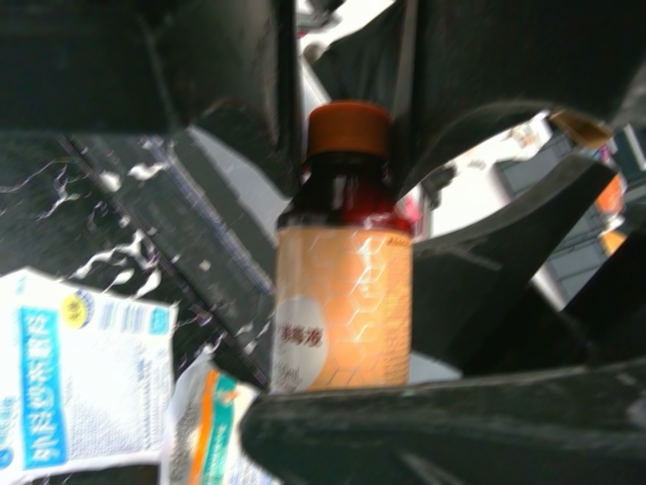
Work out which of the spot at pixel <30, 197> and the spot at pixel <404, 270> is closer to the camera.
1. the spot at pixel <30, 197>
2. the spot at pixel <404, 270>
2
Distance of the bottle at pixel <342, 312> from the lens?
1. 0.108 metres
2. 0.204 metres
1
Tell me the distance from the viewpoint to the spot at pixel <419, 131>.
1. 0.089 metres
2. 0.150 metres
1
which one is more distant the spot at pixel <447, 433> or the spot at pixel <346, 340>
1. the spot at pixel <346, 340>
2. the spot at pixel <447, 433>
1
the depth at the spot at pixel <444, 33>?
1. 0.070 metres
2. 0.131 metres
1
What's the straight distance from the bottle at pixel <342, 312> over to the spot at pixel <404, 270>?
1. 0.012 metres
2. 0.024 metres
2
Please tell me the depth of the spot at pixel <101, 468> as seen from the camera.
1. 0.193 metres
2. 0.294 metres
1
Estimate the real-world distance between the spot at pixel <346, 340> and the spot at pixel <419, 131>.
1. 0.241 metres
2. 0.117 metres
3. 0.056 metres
3
